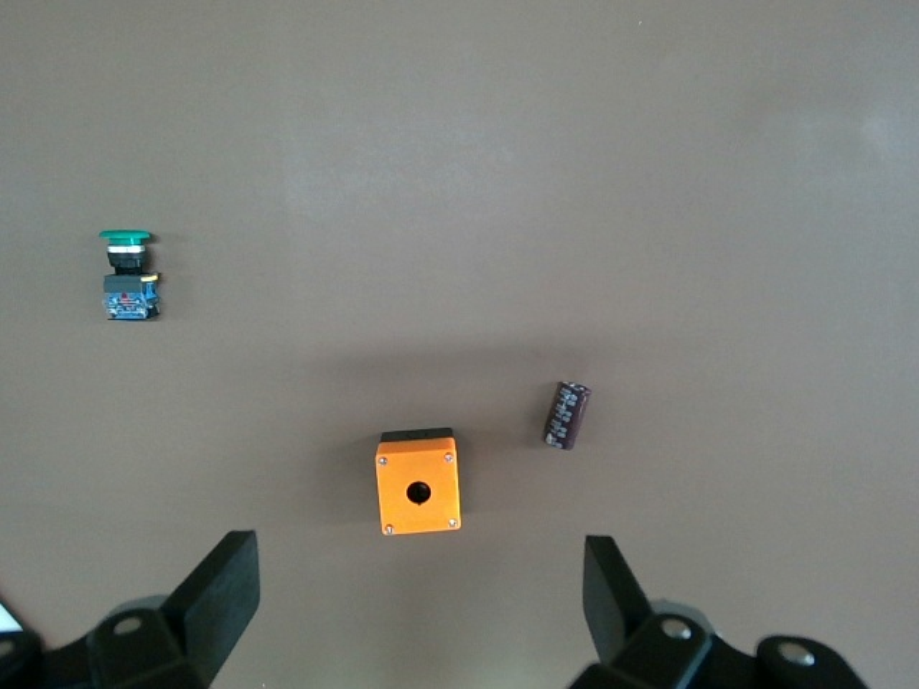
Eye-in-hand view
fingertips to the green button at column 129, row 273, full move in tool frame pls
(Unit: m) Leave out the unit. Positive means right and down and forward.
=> (-0.280, -0.086, 0.337)
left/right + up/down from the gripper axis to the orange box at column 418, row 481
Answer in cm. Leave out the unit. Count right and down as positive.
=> (-2.6, 9.9)
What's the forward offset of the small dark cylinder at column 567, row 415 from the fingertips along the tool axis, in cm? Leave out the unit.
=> 36.8
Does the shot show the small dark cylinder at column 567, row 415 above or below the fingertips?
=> Above.
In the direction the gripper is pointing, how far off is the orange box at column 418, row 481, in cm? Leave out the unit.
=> 32.5
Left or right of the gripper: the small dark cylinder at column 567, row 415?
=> right
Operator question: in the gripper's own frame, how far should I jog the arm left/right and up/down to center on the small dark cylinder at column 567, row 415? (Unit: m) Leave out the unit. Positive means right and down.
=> (0.115, 0.050)
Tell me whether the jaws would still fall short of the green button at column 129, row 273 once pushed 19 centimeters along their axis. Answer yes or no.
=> Yes.
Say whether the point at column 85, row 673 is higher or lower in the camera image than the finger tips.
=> Lower.
